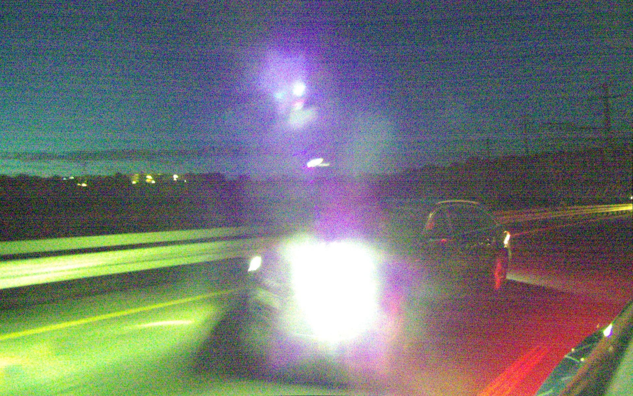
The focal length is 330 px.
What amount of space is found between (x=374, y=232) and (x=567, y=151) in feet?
247

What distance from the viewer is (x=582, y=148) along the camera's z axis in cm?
6507

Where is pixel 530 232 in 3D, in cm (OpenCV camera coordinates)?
(886, 150, 1328)

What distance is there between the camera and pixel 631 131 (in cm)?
7424

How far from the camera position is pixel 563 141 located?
65833 mm

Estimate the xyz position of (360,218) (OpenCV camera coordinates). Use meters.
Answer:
(0.77, 0.37, 5.18)

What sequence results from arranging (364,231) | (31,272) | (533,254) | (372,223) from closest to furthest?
1. (364,231)
2. (372,223)
3. (533,254)
4. (31,272)

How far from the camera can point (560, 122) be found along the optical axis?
62.6m

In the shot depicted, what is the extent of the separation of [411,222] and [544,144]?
7338 centimetres

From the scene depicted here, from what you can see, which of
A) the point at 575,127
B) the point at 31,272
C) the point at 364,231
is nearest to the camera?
the point at 364,231

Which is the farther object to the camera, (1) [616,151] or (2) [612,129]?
(1) [616,151]

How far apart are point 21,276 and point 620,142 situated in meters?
135

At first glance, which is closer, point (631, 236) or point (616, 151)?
point (631, 236)

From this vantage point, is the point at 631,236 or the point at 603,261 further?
the point at 631,236

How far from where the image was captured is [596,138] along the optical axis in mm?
67352

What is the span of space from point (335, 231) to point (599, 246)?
9690 mm

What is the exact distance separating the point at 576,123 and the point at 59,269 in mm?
113520

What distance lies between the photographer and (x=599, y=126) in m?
68.8

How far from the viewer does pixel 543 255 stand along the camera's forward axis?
8241 mm

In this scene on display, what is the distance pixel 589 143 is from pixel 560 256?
77491 mm

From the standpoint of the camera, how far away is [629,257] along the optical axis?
7930 mm

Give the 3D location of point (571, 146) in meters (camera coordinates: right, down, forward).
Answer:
(54.56, -9.68, 69.00)

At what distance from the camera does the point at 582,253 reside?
847 cm
